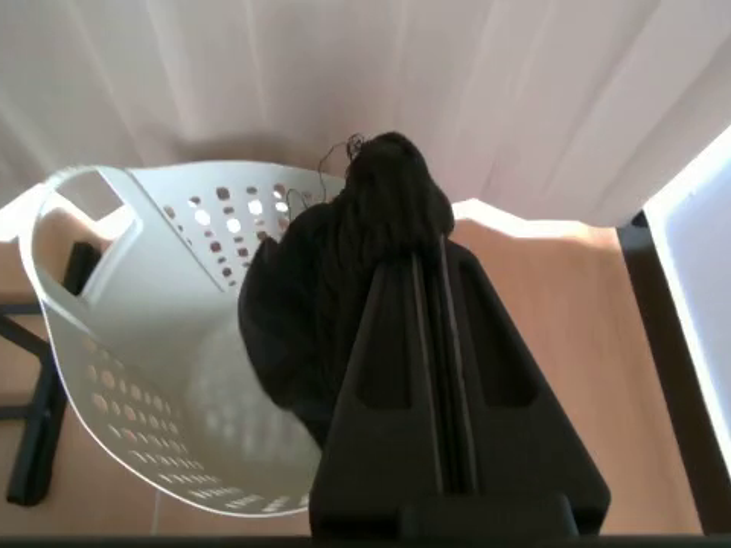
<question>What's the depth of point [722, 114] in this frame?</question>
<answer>approximately 27.8 in</answer>
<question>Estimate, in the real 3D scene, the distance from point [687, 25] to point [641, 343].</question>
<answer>approximately 23.3 in</answer>
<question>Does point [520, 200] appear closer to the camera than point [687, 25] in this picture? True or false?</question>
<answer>false</answer>
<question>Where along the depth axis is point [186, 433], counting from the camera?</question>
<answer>approximately 28.2 in</answer>
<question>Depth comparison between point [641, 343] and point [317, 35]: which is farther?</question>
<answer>point [641, 343]</answer>
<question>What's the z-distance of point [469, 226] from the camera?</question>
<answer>approximately 40.8 in</answer>
